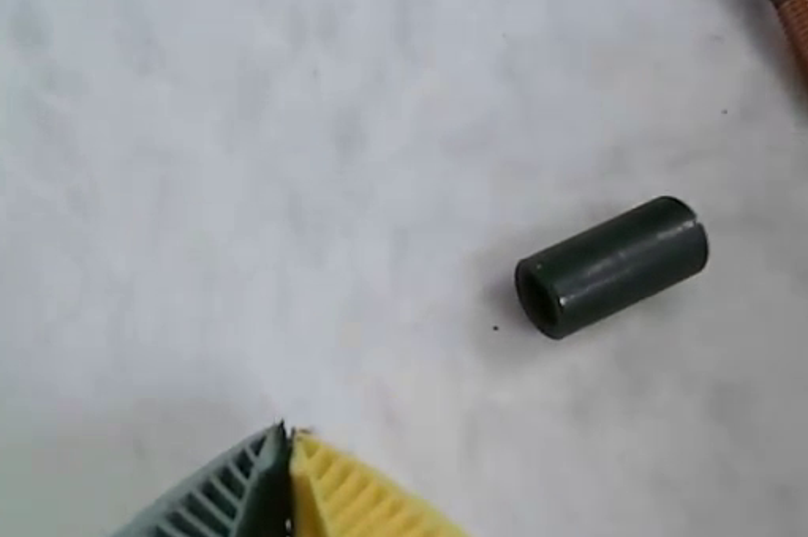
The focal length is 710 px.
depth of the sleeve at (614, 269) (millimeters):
145
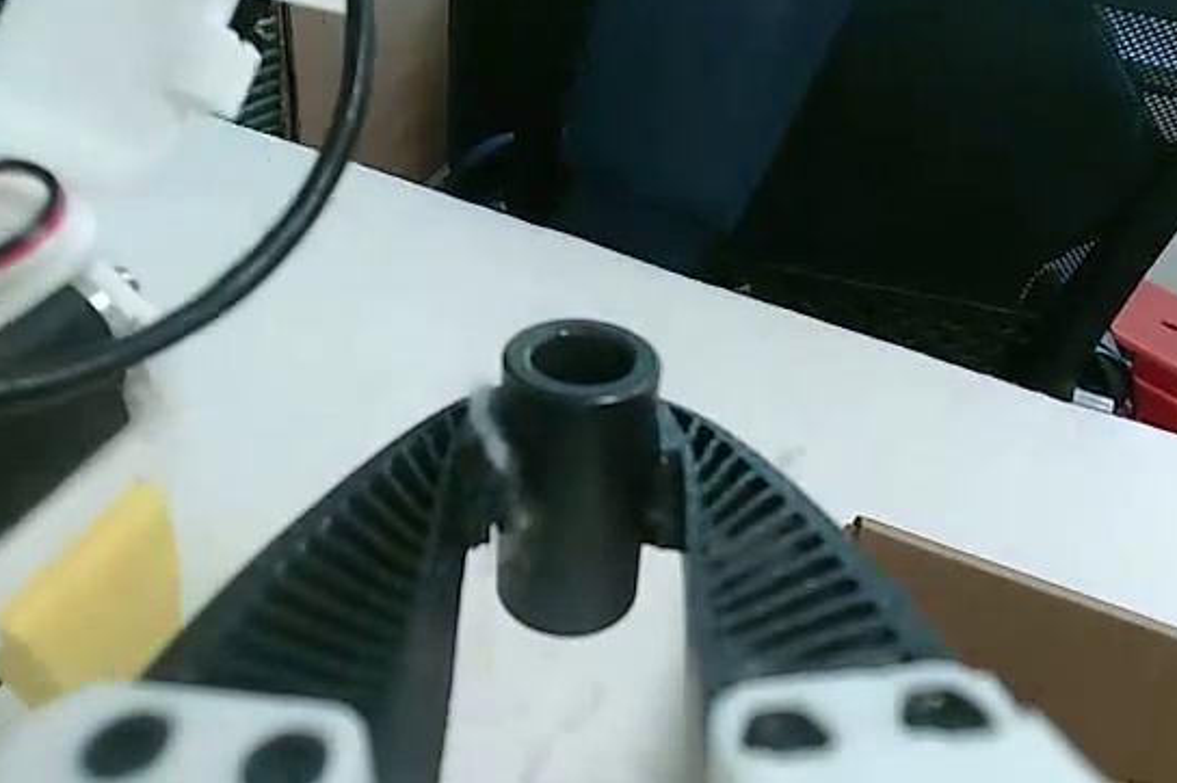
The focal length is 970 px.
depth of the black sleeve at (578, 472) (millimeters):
118
